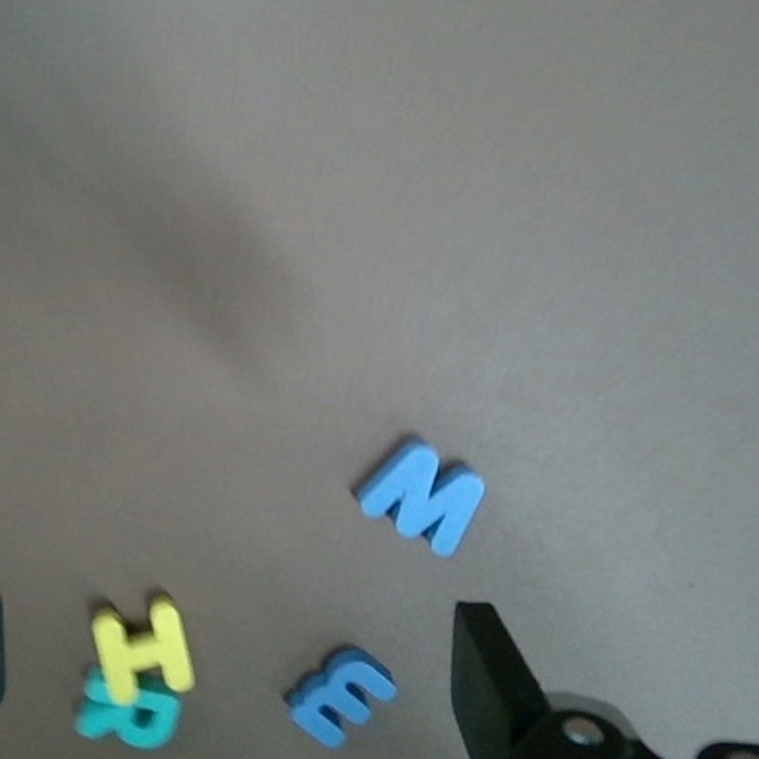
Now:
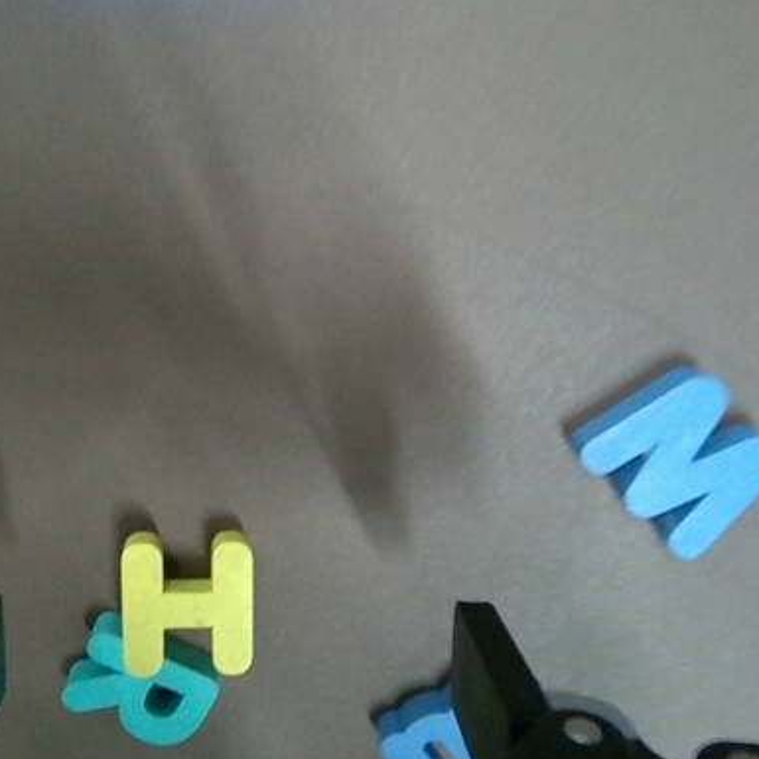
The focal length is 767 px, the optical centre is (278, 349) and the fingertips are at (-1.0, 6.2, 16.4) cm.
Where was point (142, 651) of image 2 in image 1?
[121, 687]
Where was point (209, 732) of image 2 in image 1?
[180, 732]
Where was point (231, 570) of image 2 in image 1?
[165, 623]
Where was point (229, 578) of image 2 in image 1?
[165, 628]
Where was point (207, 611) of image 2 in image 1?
[156, 652]
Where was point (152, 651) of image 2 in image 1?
[127, 686]
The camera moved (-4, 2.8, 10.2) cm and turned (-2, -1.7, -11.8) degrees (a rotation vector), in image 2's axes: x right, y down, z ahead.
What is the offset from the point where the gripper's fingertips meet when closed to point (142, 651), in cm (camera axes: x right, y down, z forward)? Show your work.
In image 1: (121, 687)
Lens distortion: too large to triangulate
Estimated depth ≈ 17.8 cm
Right of the camera = (x − centre x) × depth / focal length = (142 − 278) × 17.8 / 767 = -3.2 cm
Down from the camera = (y − centre y) × depth / focal length = (651 − 349) × 17.8 / 767 = 7.0 cm
From the fingertips = (right, down, depth) − fingertips = (-3.2, 7.0, 17.8) − (-1.0, 6.2, 16.4) = (-2.2, 0.8, 1.4) cm
Is that point where the fingertips would close? maybe
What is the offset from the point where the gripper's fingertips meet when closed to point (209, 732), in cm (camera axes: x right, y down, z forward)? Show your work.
In image 1: (180, 732)
Lens distortion: small
Corrected for the turn = (180, 732) rotated by (2, 1.7, 11.8) degrees = (132, 673)
Disparity in x = 132 − 209 = -77 px
Pixels from centre = 132 − 278 = -146 px
Depth = (focal length × move right − pixels from centre × move ahead) / disparity = (767 × (-4) − (-146) × 10.2) / (-77) = (-3068 − (-1489.2)) / (-77) = -1578.8 / (-77) = 20.5 cm
Right of the camera = (x − centre x) × depth / focal length = (209 − 278) × 20.5 / 767 = -1.8 cm
Down from the camera = (y − centre y) × depth / focal length = (732 − 349) × 20.5 / 767 = 10.2 cm
From the fingertips = (right, down, depth) − fingertips = (-1.8, 10.2, 20.5) − (-1.0, 6.2, 16.4) = (-0.8, 4.0, 4.1) cm
Is that point where the fingertips would close? no
